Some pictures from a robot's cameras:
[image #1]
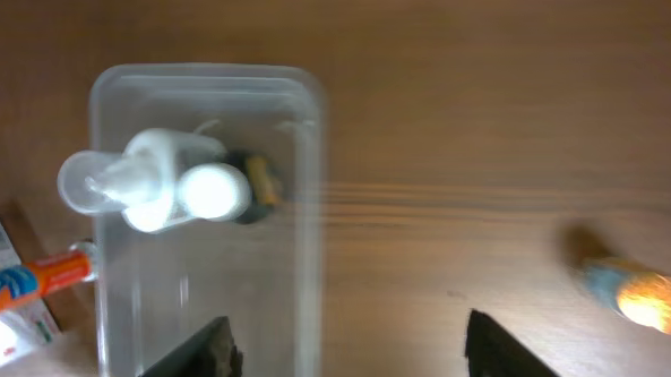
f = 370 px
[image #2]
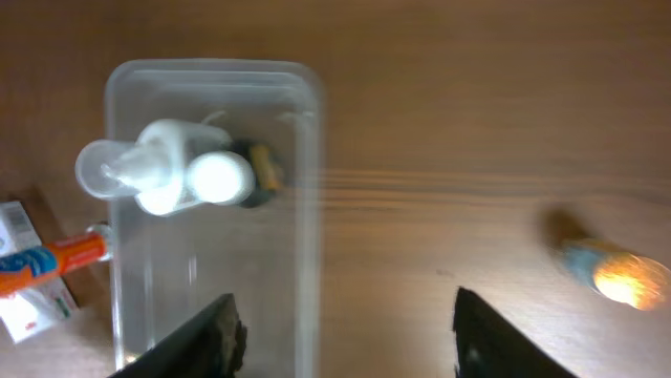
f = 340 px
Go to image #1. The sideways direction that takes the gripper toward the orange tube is left.
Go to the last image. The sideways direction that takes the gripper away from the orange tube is right.
